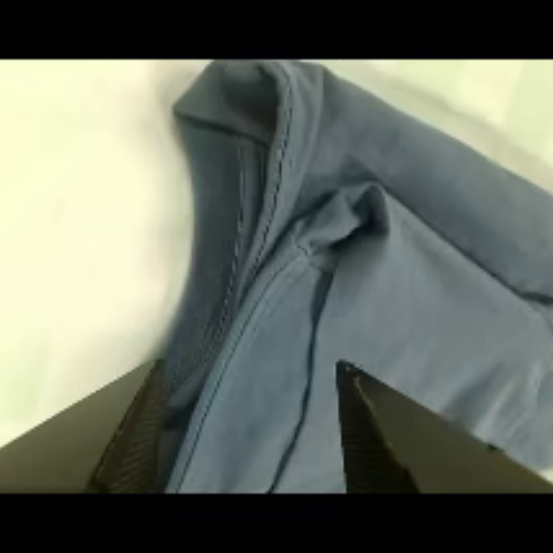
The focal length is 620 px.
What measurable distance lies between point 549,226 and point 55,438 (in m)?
0.33

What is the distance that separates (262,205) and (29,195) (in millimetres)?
88

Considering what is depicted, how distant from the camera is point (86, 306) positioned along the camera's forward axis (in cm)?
22.7

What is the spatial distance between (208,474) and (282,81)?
0.17 metres

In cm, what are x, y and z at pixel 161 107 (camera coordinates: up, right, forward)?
(6.0, -4.0, 21.8)

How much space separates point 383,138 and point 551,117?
0.12 metres

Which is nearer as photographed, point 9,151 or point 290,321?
point 9,151

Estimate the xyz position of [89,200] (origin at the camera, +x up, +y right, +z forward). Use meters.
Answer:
(0.027, -0.065, 0.216)

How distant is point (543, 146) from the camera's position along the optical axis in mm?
338

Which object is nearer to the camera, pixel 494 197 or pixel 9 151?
pixel 9 151

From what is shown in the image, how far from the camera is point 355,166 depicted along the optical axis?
27.1 cm

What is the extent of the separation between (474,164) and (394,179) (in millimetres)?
48

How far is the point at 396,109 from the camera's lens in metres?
0.27

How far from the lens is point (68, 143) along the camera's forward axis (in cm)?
20.6

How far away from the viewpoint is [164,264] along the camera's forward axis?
0.781 ft

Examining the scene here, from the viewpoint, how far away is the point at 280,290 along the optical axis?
0.27 m

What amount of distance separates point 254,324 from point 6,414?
4.09 inches

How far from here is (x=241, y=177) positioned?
0.24 m

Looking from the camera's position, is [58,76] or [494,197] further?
[494,197]

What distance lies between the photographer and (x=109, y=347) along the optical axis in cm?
23.3

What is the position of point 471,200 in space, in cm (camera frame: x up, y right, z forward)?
(3.8, 9.6, 31.0)
